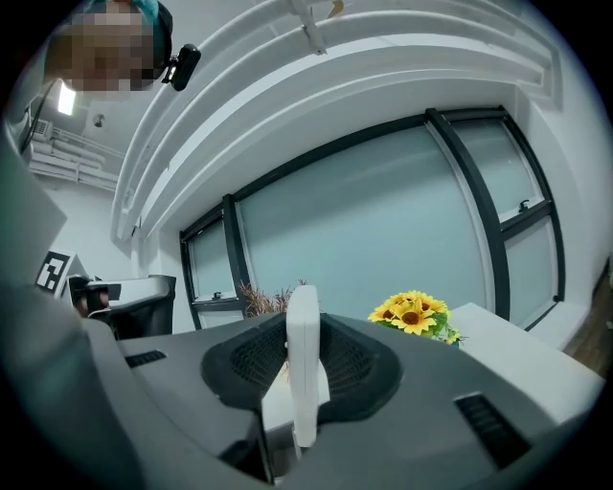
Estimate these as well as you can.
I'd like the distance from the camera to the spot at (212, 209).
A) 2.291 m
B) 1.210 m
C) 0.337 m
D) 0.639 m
B
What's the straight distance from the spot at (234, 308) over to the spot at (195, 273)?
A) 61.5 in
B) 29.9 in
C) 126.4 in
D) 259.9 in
B
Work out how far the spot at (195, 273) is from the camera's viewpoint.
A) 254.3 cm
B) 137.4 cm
B
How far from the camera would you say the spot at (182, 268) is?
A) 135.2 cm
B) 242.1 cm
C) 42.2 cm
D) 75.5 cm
A
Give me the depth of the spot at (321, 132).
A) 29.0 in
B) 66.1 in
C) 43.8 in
A
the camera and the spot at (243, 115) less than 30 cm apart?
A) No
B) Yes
A
